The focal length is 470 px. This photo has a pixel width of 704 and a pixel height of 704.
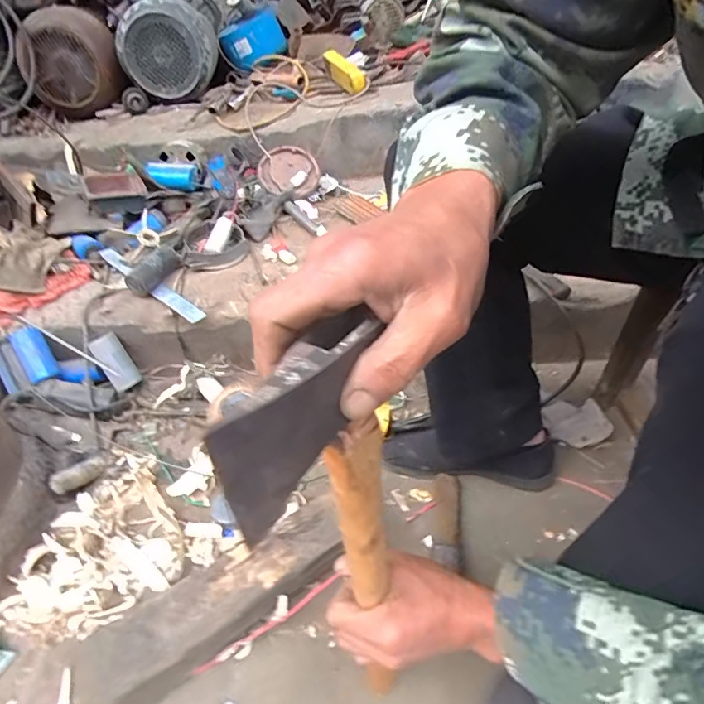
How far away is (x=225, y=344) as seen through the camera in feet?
2.867

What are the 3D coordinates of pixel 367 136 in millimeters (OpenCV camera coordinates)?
(36, -543, 1157)

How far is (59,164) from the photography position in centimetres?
118.8

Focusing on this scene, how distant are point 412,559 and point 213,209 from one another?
2.721 feet

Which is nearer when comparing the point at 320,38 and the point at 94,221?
the point at 94,221

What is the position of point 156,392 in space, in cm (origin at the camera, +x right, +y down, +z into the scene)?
(-37.6, 7.7, 87.9)

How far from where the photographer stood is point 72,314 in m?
0.881

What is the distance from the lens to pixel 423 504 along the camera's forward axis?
0.694 meters

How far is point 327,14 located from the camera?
4.526ft

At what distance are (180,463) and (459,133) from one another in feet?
2.279

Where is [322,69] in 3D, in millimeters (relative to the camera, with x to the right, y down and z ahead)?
(-92, -861, 1390)

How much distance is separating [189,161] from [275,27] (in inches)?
24.07

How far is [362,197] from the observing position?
3.689 feet

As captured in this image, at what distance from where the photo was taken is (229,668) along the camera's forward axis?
55.1cm

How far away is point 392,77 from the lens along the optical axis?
1265 mm

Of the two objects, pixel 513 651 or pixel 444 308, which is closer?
pixel 444 308

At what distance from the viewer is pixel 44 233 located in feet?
3.135

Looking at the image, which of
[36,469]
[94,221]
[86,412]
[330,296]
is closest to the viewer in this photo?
[330,296]

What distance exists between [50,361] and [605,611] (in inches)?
35.85

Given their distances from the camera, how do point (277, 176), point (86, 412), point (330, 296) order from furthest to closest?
point (277, 176)
point (86, 412)
point (330, 296)

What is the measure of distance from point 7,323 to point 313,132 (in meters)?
0.806

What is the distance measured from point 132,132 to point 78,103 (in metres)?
0.282

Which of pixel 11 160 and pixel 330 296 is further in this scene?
pixel 11 160
